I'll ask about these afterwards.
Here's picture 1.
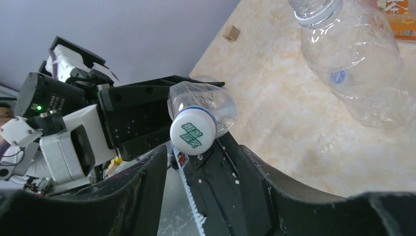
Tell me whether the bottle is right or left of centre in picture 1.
right
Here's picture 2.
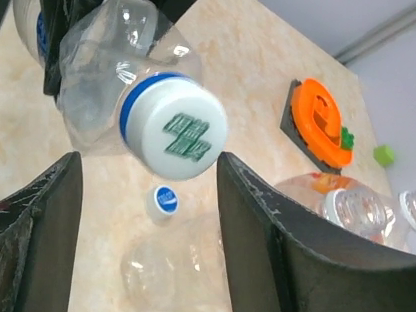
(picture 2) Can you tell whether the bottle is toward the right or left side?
left
